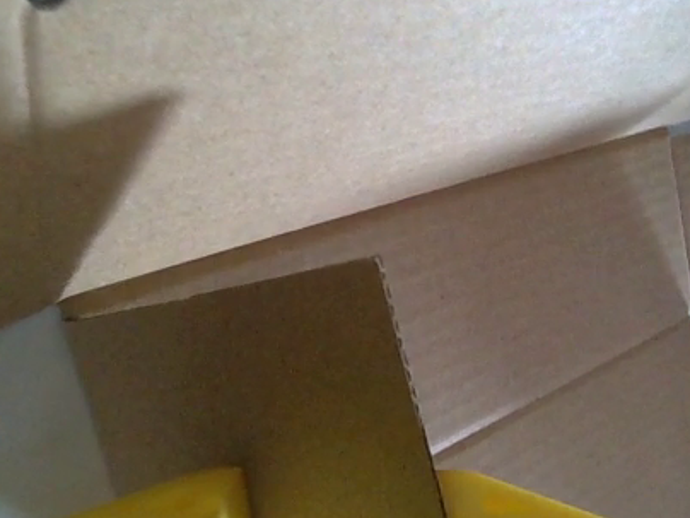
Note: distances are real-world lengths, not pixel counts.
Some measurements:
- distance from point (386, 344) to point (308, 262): 5 centimeters
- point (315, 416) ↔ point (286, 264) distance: 4 centimeters
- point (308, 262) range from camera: 12 centimeters
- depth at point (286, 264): 12 centimeters
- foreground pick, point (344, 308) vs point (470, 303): point (344, 308)
